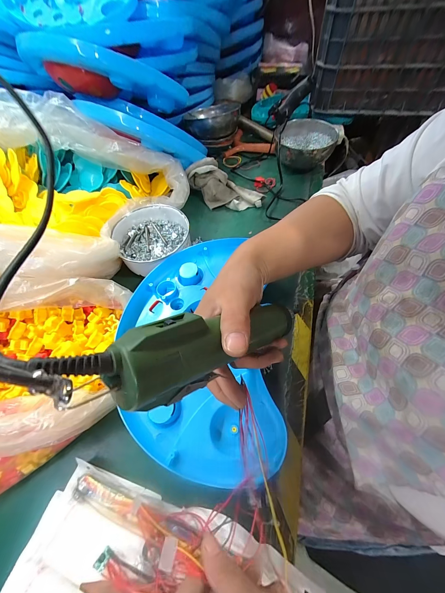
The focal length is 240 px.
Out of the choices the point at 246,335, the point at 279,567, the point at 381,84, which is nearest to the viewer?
the point at 246,335

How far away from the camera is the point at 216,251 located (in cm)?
41.6

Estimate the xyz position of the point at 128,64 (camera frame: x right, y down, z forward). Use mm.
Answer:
(-140, -346, 352)

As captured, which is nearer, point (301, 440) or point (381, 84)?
point (301, 440)

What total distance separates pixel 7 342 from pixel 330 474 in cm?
47.3

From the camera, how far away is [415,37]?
1.031 feet

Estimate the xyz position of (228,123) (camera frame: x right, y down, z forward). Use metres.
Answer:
(0.014, -0.401, 0.547)

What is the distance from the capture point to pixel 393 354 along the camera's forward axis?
18.6 centimetres

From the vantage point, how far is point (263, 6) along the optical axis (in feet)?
1.743

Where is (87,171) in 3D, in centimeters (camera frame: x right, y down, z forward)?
(-27.8, -25.8, 48.6)

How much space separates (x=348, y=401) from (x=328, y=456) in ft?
0.496

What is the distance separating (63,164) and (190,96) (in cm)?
32.5

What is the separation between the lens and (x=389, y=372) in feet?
0.615

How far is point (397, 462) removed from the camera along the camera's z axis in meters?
0.187

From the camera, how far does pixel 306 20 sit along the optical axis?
531mm

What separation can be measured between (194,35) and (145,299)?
49.4 centimetres

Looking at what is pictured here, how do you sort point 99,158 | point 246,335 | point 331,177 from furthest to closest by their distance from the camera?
point 331,177
point 99,158
point 246,335

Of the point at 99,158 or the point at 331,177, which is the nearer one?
the point at 99,158

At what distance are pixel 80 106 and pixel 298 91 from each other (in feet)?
1.513

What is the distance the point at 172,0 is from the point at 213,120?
0.658ft

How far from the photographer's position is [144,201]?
0.464 m

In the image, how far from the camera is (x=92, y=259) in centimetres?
36.0

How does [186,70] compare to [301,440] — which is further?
[186,70]
